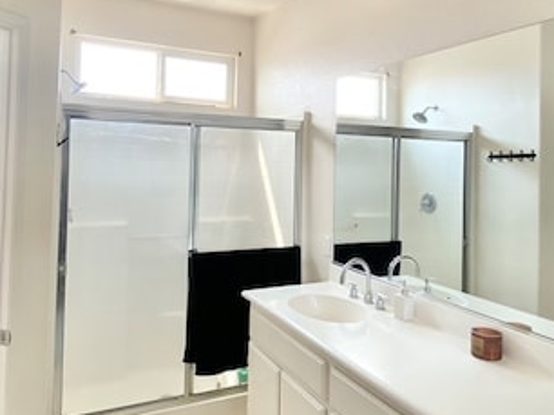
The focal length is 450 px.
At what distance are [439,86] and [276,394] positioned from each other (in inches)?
62.3

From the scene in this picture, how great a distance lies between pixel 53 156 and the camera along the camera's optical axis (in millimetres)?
1707

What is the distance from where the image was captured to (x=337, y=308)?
2342 mm

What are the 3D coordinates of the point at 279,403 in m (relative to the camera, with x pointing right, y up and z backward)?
(0.00, -0.87, -2.16)

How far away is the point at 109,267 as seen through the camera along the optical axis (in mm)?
2552

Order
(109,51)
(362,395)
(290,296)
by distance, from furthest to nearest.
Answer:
(109,51)
(290,296)
(362,395)

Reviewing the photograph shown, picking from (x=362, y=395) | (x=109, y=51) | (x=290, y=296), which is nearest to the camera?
(x=362, y=395)

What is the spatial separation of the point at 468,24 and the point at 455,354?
1.26 metres

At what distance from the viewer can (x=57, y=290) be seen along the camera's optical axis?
238 cm

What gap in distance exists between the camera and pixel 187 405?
8.82 ft

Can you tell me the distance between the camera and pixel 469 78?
1878 millimetres

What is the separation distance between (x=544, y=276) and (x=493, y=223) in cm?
28

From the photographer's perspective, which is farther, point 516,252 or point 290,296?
point 290,296

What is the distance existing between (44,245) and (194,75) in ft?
6.19

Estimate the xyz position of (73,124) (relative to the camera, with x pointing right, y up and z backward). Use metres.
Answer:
(-1.08, 0.45, -2.30)

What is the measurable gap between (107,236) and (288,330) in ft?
3.87

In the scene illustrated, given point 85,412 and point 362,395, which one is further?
point 85,412

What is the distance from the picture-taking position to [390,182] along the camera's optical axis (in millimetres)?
2359

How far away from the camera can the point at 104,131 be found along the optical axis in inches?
95.0

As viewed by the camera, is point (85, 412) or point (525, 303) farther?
point (85, 412)

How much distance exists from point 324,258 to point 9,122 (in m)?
1.77

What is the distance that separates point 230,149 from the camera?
9.18 feet

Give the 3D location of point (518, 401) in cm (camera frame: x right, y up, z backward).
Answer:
(68, -53, -137)
